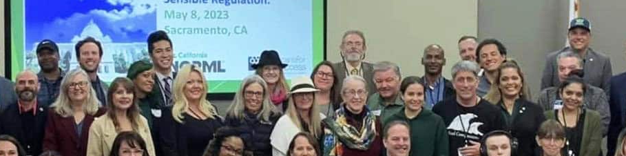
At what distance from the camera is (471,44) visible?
6724 mm

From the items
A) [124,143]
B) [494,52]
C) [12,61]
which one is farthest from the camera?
[12,61]

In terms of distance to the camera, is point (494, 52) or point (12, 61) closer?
point (494, 52)

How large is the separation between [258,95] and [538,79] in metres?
3.78

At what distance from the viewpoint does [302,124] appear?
17.1ft

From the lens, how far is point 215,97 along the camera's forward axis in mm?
7898

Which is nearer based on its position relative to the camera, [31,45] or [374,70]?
[374,70]

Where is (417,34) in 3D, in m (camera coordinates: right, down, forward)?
(0.78, -0.32, 8.19)

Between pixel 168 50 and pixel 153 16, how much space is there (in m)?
1.88

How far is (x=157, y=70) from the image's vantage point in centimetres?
603

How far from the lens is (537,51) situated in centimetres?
835

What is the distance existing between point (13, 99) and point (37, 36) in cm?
195

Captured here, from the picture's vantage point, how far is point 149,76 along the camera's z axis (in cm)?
543

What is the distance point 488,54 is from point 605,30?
8.27ft

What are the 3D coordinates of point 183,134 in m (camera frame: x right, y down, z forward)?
(-0.62, 0.27, 5.22)

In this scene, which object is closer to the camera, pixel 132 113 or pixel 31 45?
pixel 132 113

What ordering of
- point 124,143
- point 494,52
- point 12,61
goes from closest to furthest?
point 124,143 → point 494,52 → point 12,61

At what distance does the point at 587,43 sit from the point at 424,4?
1919 millimetres

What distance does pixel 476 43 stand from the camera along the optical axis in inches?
269

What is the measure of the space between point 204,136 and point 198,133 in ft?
0.11

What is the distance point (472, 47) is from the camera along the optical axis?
674 cm

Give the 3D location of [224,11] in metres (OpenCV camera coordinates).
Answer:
(-0.63, -0.48, 7.86)

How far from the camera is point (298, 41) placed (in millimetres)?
8011
